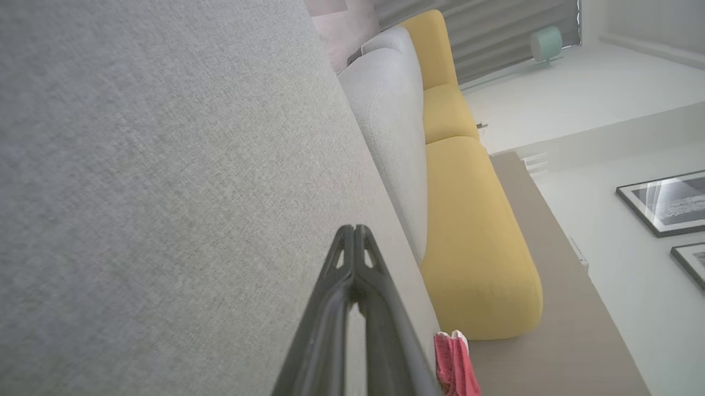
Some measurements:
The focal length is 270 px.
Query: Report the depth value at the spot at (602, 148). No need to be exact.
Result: 174 centimeters
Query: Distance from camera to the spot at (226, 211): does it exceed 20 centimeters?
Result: no
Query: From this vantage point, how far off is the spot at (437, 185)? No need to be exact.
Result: 133 centimeters
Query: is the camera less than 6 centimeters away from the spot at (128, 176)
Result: no
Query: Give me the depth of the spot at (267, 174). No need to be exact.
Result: 19 centimeters
